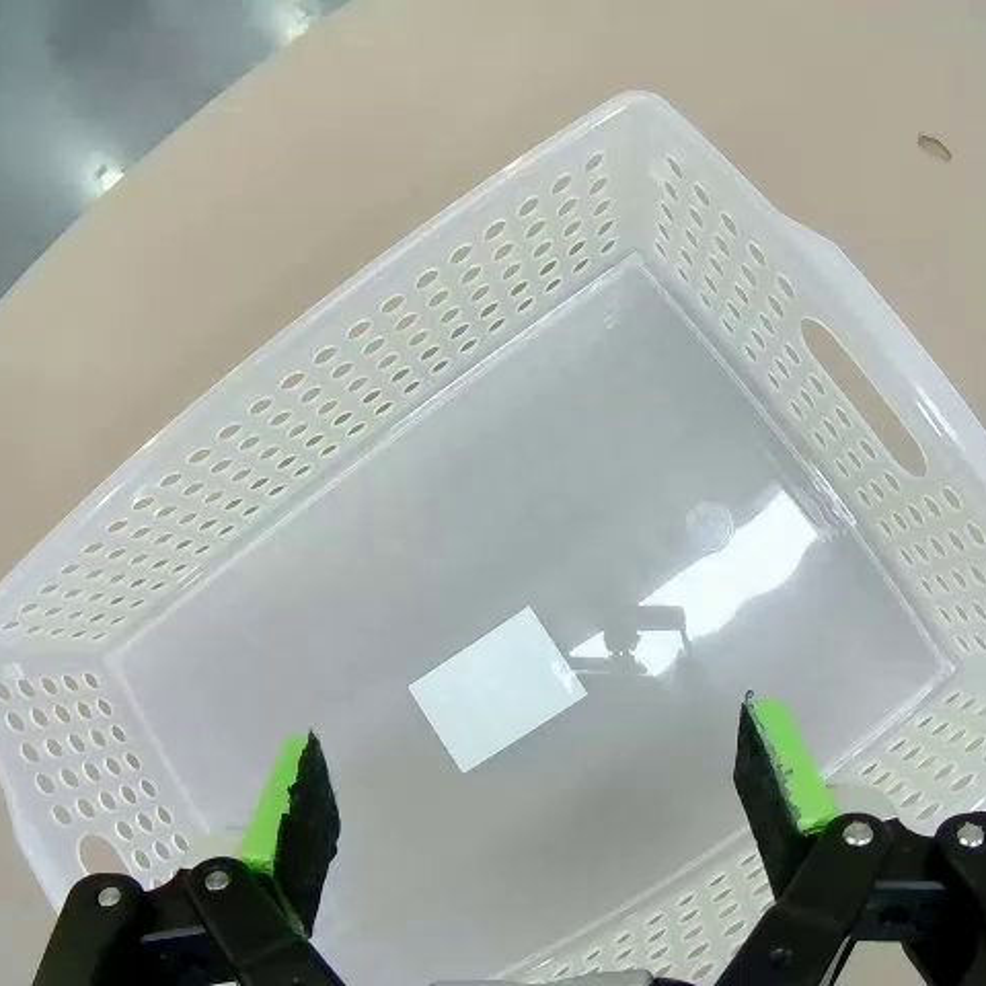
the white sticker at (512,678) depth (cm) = 24.1
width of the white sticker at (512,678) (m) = 0.035
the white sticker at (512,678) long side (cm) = 5.0
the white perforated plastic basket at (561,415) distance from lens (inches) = 9.9
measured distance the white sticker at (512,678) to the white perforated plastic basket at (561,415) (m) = 0.090
